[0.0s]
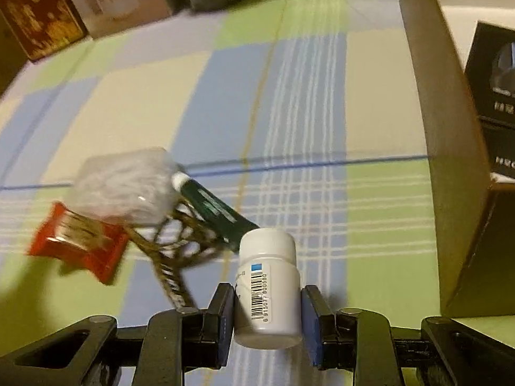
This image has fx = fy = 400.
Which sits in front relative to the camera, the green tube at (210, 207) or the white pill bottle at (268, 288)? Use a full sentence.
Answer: In the depth comparison of the green tube at (210, 207) and the white pill bottle at (268, 288), the closer one is the white pill bottle.
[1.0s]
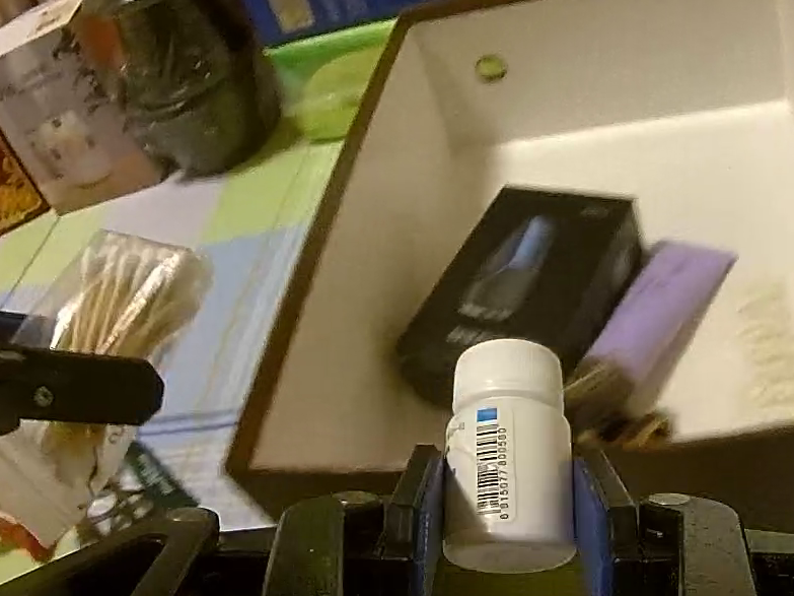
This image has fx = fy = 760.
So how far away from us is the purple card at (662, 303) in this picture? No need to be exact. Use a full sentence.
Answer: The camera is separated from the purple card at (662, 303) by 37 cm.
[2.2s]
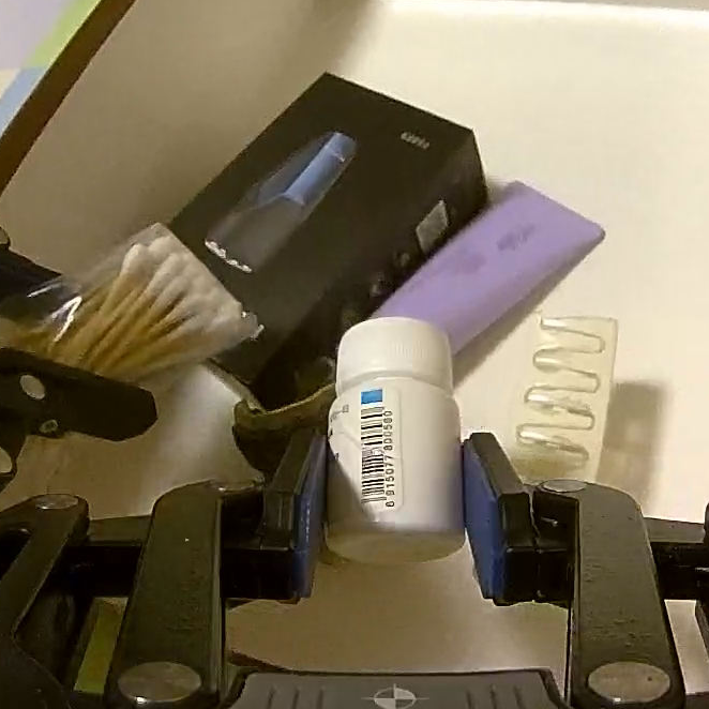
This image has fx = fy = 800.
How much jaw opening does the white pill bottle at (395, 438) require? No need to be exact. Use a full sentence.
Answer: Measured across, the white pill bottle at (395, 438) comes to 2 cm.
